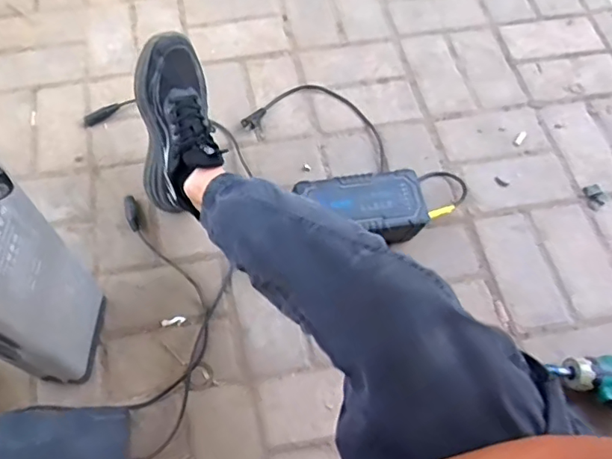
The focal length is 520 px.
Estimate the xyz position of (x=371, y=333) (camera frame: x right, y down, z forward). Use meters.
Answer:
(0.053, 0.090, 0.458)

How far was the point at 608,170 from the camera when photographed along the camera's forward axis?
0.950 metres

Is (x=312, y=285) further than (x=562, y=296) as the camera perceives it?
No

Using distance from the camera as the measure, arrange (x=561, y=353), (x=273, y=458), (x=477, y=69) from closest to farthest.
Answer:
(x=273, y=458), (x=561, y=353), (x=477, y=69)

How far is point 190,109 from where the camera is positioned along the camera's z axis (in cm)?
71.9

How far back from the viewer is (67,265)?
575 mm

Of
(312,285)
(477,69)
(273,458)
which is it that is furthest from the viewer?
(477,69)

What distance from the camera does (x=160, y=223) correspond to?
32.48 inches

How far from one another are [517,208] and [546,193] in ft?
0.192

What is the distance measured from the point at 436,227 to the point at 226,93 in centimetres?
43.8

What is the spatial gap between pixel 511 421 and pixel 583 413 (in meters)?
0.415

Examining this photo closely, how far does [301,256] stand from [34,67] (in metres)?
0.724

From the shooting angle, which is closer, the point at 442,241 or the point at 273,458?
the point at 273,458

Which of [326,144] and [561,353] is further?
[326,144]

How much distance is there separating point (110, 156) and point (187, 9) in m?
0.367

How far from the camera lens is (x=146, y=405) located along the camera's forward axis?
69.5cm

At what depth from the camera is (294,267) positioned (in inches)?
21.29

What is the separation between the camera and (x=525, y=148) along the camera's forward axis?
3.129ft

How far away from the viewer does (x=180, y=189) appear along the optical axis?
742 mm

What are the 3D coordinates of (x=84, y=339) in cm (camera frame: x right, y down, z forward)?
(-30.2, 15.0, 66.3)

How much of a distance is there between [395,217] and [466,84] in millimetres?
362

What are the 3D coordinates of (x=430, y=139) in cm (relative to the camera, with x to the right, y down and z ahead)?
(20.7, -15.5, 94.7)

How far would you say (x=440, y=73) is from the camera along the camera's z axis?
3.293ft
